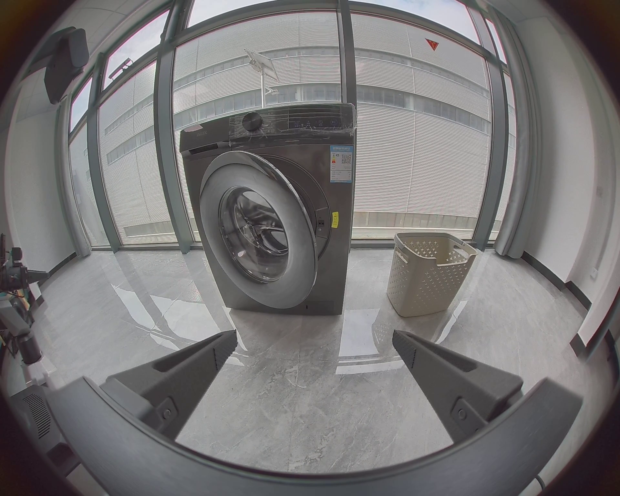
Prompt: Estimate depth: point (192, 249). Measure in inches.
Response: Approximately 57.0 in.

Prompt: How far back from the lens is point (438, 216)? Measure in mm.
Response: Roughly 1273 mm from the viewpoint.

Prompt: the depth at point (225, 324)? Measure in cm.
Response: Roughly 71.8 cm.

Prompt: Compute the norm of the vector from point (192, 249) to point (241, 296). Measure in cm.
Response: I'd say 111.6 cm.

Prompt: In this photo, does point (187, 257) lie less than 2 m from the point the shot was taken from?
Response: Yes.

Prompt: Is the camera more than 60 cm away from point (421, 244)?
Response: Yes.

